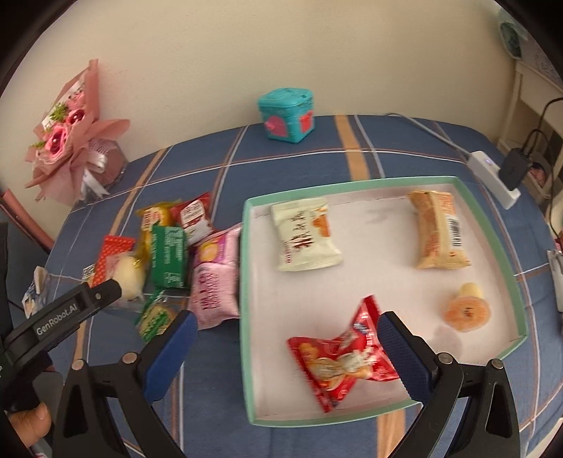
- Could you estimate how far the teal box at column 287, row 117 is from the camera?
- 309mm
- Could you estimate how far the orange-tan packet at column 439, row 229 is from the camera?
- 177mm
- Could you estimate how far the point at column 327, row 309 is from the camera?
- 197mm
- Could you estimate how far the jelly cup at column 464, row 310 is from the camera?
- 144mm
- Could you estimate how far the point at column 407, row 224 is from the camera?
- 229mm
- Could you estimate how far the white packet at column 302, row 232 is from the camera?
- 224mm
